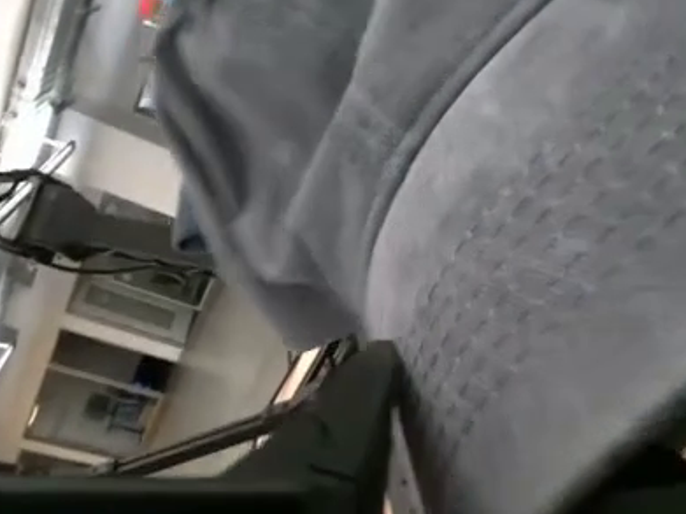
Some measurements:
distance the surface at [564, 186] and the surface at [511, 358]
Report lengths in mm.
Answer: 25 millimeters
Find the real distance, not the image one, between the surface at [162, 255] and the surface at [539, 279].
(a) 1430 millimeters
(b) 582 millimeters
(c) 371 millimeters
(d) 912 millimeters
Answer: (b)
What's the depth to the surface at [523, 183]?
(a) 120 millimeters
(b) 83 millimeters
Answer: (b)
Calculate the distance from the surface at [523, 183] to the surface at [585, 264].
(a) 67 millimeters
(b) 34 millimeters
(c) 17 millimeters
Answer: (c)
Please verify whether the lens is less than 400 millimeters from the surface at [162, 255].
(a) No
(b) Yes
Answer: (a)
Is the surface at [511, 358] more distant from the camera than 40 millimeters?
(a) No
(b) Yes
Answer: (b)
